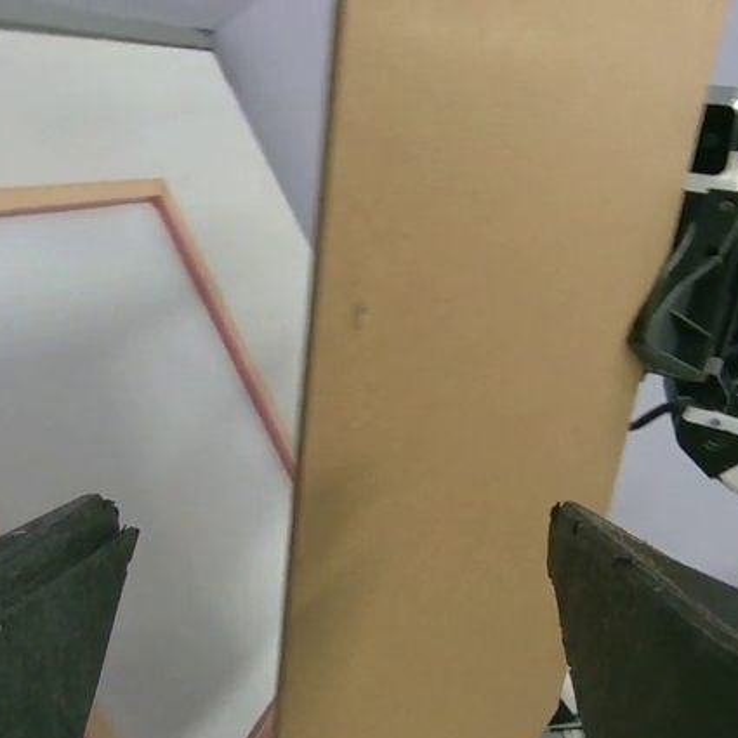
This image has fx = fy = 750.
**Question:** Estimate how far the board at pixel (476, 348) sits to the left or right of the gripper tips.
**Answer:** Right by 0.038 meters.

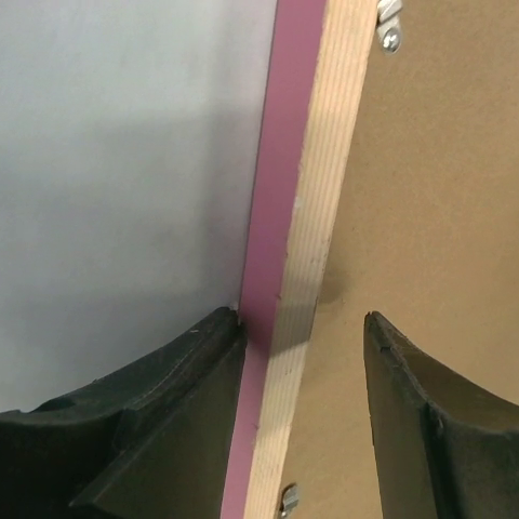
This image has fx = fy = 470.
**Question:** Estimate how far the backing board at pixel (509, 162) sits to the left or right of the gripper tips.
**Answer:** Right by 0.086 meters.

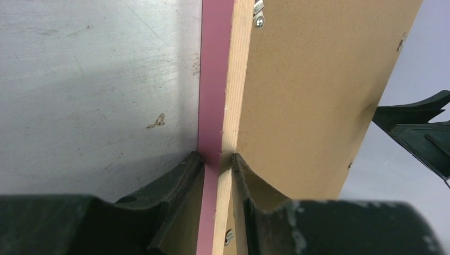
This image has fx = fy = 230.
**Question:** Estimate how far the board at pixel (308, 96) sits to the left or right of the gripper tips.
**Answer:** Right by 0.081 meters.

